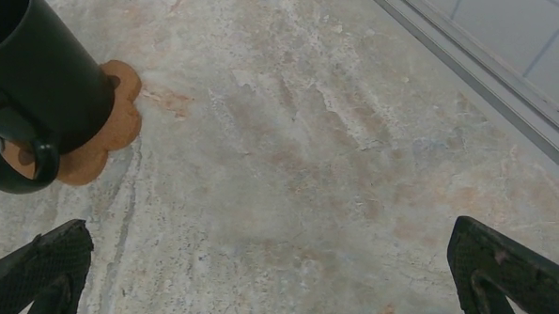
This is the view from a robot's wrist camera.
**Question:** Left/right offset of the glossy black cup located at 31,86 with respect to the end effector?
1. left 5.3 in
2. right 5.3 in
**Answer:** 1. left 5.3 in

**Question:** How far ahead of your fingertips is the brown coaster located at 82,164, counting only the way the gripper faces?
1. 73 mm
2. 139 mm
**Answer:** 2. 139 mm

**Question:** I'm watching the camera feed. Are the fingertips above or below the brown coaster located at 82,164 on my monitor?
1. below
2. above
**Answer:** 1. below

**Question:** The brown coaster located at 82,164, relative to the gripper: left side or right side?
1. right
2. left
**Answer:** 2. left

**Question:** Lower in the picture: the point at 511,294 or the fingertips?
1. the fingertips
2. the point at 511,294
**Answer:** 2. the point at 511,294

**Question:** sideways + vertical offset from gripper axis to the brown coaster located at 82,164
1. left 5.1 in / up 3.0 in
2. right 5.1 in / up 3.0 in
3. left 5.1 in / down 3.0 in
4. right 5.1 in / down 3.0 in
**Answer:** 3. left 5.1 in / down 3.0 in

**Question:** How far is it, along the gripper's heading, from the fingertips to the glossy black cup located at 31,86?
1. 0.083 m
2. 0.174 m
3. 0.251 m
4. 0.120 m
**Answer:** 4. 0.120 m

